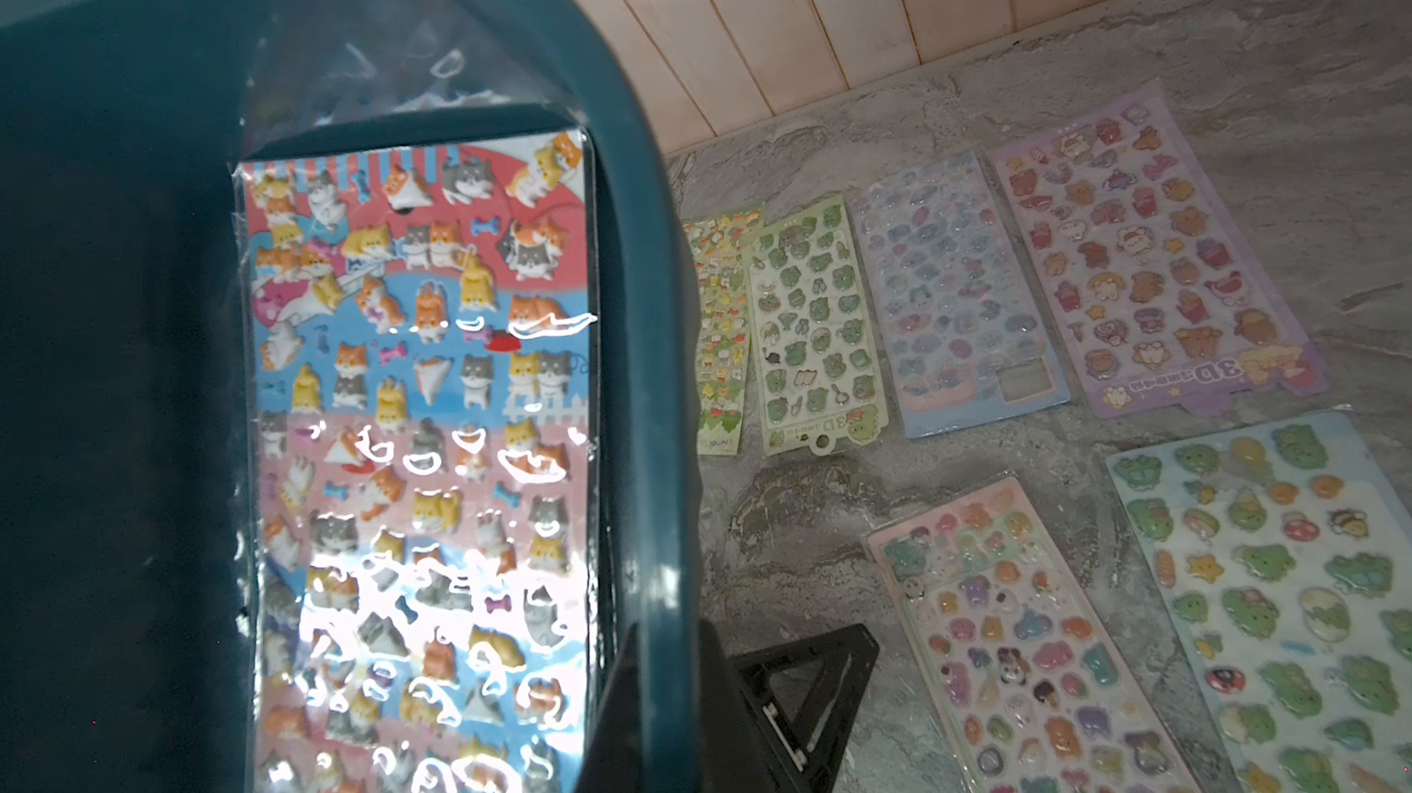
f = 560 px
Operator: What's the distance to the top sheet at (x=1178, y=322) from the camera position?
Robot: 31.4 centimetres
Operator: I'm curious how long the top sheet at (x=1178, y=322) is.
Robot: 19.8 centimetres
